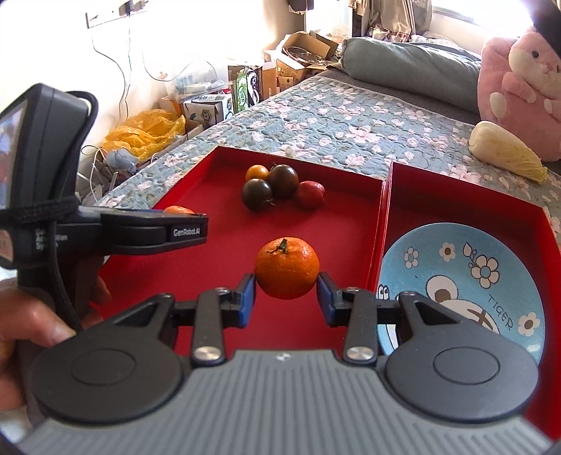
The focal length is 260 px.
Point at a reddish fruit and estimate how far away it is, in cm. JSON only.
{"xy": [308, 196], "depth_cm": 29.7}
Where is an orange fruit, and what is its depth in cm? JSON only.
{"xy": [287, 264], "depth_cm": 12.8}
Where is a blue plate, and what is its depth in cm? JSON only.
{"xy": [458, 266], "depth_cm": 23.4}
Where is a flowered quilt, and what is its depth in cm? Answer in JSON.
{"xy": [328, 122], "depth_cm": 47.9}
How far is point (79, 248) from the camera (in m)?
0.09
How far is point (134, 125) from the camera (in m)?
1.03
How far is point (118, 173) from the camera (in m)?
0.86
